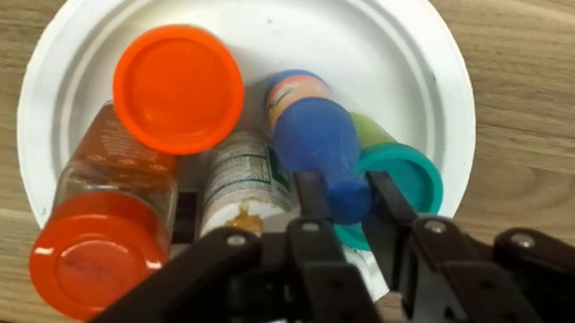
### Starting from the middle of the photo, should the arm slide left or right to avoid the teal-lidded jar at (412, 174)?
left

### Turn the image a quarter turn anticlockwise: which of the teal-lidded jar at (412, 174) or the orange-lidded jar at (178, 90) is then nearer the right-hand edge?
the teal-lidded jar

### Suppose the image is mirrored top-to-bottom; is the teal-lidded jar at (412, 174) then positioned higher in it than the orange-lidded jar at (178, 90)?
yes

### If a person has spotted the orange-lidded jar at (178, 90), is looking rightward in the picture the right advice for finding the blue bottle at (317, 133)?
yes

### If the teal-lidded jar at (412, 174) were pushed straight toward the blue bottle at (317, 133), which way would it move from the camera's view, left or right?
left

